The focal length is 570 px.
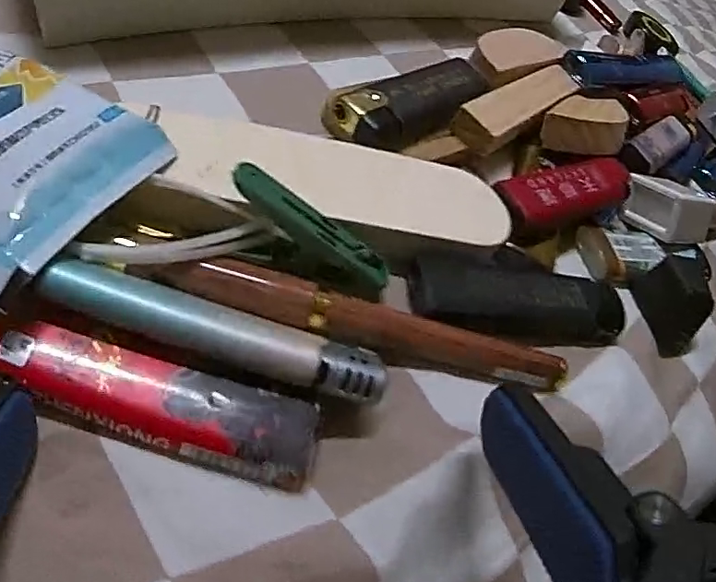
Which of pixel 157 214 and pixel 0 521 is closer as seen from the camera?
pixel 0 521

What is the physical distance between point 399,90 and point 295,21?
0.070m

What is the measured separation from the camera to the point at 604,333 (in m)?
0.178

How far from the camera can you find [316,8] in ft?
0.731

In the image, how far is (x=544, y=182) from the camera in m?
0.193

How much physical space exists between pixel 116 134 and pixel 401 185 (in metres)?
0.084

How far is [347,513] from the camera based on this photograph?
12.0 cm

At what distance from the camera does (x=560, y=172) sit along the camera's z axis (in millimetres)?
199

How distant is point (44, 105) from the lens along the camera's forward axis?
4.85 inches

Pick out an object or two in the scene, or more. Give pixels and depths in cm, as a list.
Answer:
- red lighter (149, 403): 10.8 cm

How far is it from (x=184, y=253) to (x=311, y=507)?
6.5cm

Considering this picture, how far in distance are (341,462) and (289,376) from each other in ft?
0.083

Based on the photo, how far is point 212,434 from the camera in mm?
111

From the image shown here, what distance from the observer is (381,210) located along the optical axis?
0.161 meters

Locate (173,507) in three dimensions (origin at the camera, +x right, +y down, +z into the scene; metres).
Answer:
(-0.036, 0.045, 0.106)

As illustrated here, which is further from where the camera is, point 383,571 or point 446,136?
point 446,136

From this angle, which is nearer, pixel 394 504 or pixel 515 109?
pixel 394 504

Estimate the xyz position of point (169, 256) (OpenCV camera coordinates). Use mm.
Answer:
(-43, -8, 125)
